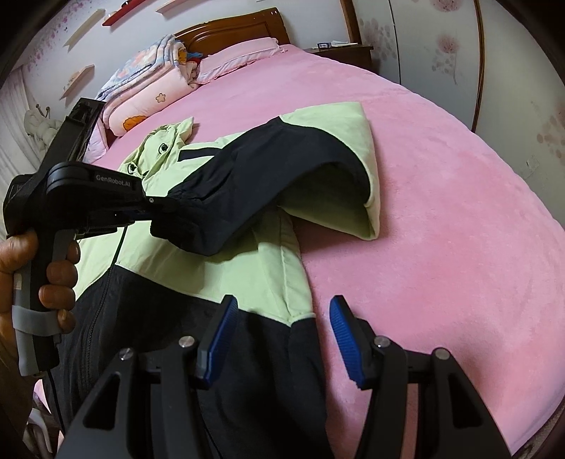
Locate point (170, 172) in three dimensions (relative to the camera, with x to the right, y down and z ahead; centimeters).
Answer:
(-21.2, -13.4, 35.2)

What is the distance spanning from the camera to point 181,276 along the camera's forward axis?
19.1cm

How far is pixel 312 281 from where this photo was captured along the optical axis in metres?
0.151

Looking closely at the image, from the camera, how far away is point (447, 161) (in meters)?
0.180

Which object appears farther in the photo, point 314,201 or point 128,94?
point 128,94

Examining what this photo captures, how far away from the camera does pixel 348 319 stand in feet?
0.302

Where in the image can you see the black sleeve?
(247, 191)

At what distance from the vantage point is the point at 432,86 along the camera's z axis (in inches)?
29.18

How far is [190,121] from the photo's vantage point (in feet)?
1.464

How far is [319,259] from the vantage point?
0.521 feet

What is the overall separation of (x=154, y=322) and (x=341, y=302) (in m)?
0.166

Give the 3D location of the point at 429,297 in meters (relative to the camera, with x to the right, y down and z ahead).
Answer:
(0.099, 0.036, 0.118)

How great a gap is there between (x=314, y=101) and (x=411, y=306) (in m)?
0.399

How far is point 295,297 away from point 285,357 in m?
0.039

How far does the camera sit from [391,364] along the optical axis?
0.195ft

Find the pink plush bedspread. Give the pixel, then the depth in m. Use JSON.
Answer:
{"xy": [441, 219], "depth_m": 0.146}

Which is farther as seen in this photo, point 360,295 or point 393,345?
point 360,295

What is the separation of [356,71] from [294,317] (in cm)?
66.7

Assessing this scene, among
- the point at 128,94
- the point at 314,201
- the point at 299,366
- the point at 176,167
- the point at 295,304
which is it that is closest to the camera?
the point at 299,366
